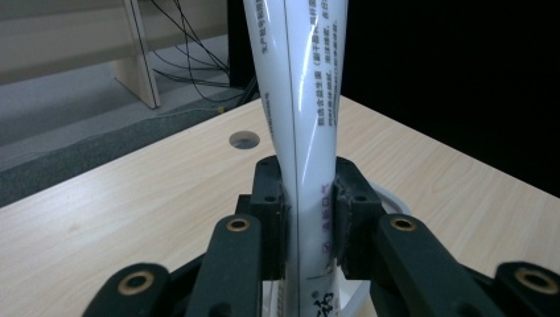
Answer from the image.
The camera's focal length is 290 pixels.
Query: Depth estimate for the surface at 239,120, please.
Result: 50.6 centimeters
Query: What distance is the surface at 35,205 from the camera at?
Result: 33.9 centimeters
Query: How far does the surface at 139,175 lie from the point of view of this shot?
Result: 39.0 centimeters
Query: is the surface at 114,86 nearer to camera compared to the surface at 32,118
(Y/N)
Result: N
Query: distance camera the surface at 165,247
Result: 31.1 centimeters
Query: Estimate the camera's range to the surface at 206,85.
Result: 187.9 centimeters
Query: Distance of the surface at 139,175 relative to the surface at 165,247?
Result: 12.8 centimeters
